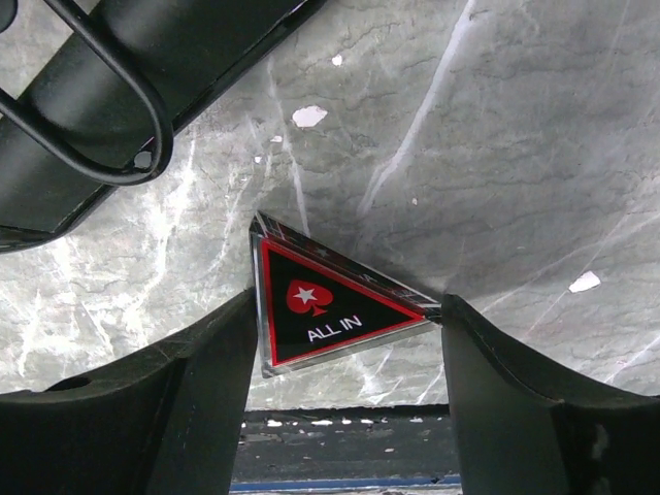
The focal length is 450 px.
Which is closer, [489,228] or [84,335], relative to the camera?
[489,228]

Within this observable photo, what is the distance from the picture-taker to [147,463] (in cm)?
7.6

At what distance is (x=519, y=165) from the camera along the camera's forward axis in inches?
4.63

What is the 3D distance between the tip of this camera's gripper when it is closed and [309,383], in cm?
5.4

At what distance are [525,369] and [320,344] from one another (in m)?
0.07

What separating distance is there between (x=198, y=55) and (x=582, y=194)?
4.17 inches

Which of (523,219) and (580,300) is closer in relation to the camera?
(523,219)

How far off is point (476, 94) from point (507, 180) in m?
0.03

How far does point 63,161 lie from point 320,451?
18.1cm

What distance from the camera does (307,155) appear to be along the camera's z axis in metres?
0.12

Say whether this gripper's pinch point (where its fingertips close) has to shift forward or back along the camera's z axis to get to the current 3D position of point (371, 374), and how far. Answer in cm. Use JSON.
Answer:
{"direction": "forward", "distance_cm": 3.2}

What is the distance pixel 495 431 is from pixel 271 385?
120 mm

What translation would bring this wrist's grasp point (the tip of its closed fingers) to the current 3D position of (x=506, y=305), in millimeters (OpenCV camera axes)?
(55, 3, 4)

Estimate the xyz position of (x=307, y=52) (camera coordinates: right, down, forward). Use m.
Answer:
(-0.005, -0.044, 0.102)

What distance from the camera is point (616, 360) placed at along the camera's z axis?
172 millimetres

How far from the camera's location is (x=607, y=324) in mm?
158

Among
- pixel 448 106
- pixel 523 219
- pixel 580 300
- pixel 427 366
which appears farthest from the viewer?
pixel 427 366

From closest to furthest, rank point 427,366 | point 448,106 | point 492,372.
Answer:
point 492,372 → point 448,106 → point 427,366

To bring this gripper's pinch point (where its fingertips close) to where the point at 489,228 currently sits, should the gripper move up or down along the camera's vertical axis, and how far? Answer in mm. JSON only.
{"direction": "up", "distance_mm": 24}

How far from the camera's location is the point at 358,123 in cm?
11.2

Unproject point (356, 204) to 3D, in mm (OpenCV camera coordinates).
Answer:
(8, -12, 128)

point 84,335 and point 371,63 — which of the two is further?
point 84,335

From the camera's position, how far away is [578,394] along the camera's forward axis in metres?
0.06

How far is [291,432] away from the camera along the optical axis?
0.21 m

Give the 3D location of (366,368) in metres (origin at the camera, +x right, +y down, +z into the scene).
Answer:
(0.015, 0.048, 0.178)

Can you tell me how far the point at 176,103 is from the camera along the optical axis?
0.09 meters
